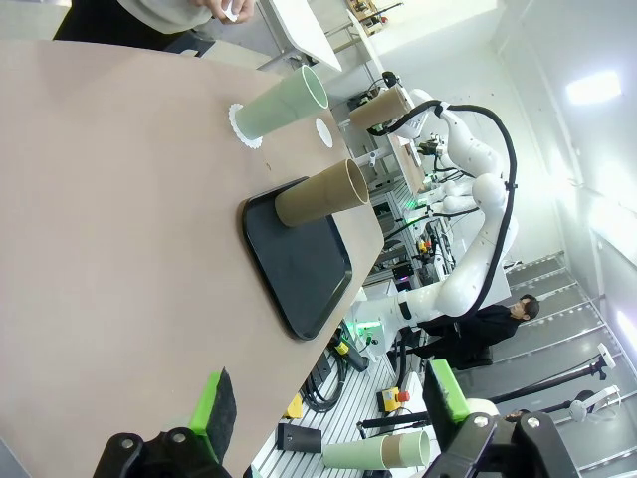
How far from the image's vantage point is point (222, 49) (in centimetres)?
245.4

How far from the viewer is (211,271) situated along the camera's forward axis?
0.471 m

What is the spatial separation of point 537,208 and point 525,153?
0.899 meters

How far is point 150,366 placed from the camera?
338mm

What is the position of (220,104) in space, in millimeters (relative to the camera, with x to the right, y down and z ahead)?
(-176, -249, 609)

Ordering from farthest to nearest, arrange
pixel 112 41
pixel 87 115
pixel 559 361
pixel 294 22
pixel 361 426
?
pixel 559 361 → pixel 294 22 → pixel 361 426 → pixel 112 41 → pixel 87 115

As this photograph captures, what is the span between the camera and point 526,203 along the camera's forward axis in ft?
16.444

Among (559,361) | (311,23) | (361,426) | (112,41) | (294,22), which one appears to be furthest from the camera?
(559,361)

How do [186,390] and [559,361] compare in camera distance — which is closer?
[186,390]

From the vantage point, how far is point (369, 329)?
43.71 inches

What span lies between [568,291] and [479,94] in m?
3.189

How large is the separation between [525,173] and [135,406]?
578.3 centimetres

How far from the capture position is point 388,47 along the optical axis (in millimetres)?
3656

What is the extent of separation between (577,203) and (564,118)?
114.5 cm

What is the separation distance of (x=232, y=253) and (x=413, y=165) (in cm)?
243.0

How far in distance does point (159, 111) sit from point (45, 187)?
22.8cm

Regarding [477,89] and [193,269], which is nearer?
[193,269]

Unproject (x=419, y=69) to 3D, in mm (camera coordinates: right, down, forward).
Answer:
(1498, -2508, 4711)

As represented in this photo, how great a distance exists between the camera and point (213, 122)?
1.874 ft

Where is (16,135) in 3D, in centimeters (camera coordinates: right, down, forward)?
(-30.2, -10.5, 25.9)

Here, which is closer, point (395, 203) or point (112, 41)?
point (112, 41)

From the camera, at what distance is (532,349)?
3.661 meters

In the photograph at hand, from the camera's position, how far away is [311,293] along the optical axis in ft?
2.237
